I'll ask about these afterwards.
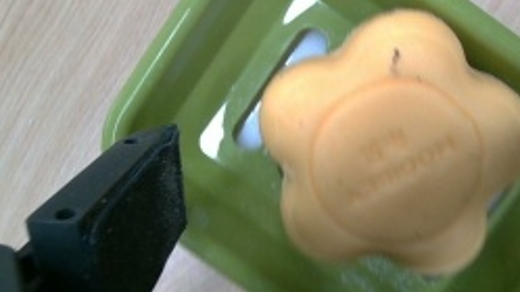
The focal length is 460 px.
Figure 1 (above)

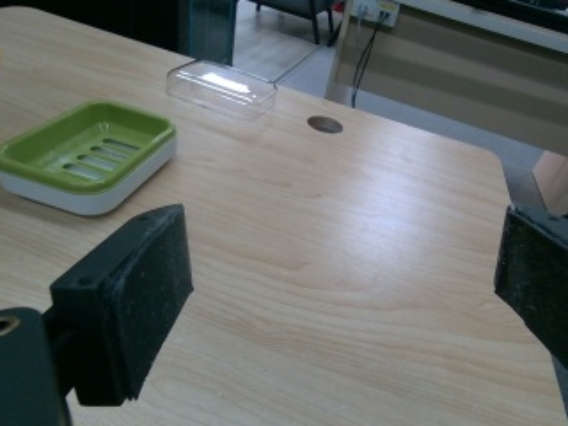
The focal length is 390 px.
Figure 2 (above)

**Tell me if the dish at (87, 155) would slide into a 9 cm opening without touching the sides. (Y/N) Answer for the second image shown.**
N

